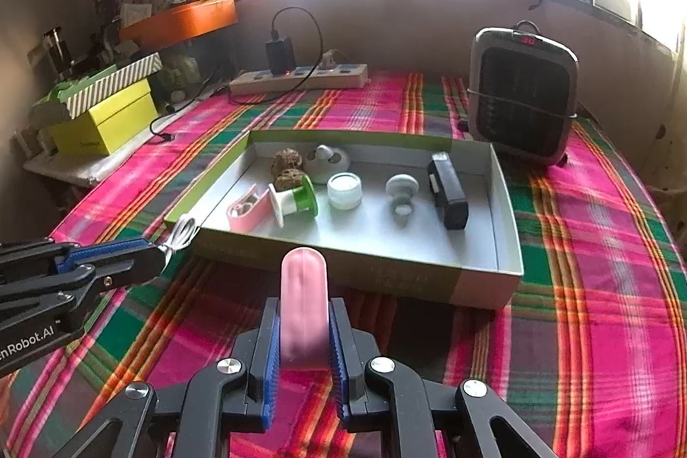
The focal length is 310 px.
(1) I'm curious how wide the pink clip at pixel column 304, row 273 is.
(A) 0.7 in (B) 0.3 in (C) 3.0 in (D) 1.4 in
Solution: (A)
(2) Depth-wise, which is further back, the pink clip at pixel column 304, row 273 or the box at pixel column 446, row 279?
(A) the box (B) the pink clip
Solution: (A)
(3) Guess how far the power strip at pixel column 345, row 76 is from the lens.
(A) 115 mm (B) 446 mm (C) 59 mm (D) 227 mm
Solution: (B)
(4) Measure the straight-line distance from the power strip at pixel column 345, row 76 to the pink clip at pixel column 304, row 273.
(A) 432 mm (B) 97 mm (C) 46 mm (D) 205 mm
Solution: (A)
